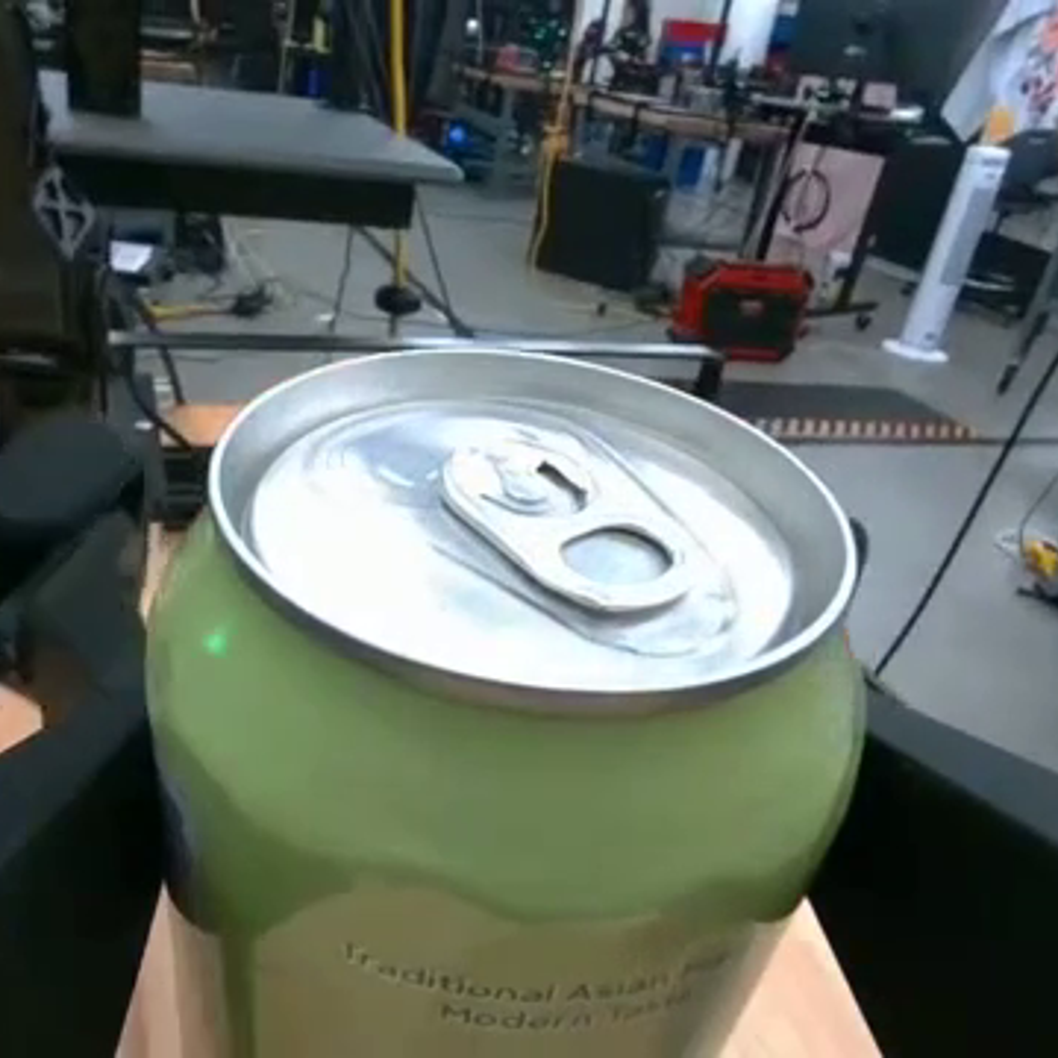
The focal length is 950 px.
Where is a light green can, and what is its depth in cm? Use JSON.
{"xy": [489, 677], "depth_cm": 6.3}
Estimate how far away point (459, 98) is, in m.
5.393
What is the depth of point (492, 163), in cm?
525.9
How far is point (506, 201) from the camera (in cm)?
536.7
